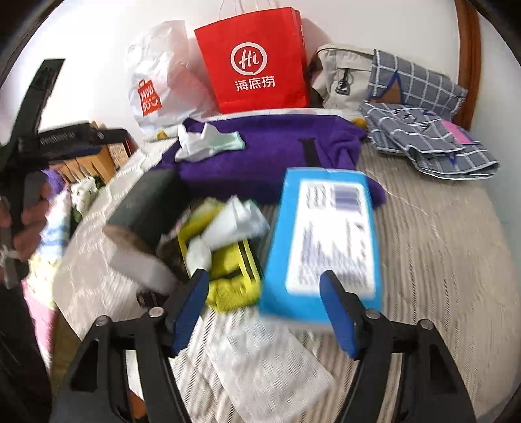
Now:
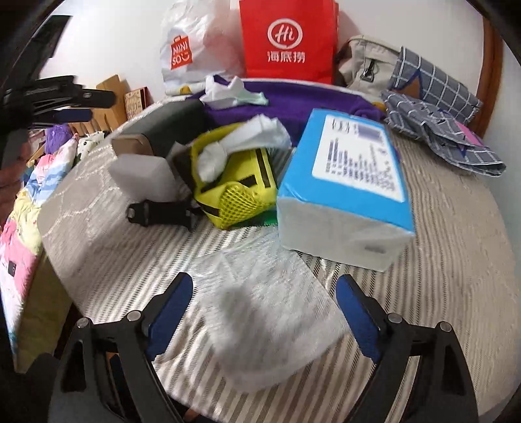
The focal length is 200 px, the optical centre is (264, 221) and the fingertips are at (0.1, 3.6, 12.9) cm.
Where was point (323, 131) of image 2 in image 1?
[297, 214]
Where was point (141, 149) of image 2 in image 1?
[132, 240]
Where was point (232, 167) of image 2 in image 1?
[218, 260]
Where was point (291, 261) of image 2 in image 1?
[283, 338]
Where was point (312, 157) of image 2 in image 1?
[286, 262]
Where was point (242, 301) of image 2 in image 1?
[249, 373]
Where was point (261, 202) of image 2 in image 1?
[249, 296]
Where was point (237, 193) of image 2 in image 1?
[227, 294]
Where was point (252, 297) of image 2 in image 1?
[256, 369]
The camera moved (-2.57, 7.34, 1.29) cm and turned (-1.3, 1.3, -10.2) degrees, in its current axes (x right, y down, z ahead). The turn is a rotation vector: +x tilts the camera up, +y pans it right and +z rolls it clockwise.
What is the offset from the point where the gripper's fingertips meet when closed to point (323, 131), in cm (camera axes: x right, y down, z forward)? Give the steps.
Match in image 1: (297, 214)
Lens distortion: too large to triangulate
Estimated depth ~ 15.8 cm
Right of the camera ~ 5.1 cm
Down from the camera ~ -7.9 cm
From the fingertips = (right, down, depth) - fingertips = (5.1, -7.9, 15.8) - (0.1, 3.6, 12.9) = (5.0, -11.5, 2.9) cm
Would the fingertips close on that exact spot? no
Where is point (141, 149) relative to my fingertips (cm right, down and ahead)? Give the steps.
Match in image 1: (132, 240)
Lens distortion: too large to triangulate
Estimated depth ~ 18.3 cm
Right of the camera ~ -13.8 cm
Down from the camera ~ -8.0 cm
From the fingertips = (right, down, depth) - fingertips = (-13.8, -8.0, 18.3) - (0.1, 3.6, 12.9) = (-13.9, -11.6, 5.4) cm
Would the fingertips close on that exact spot? no
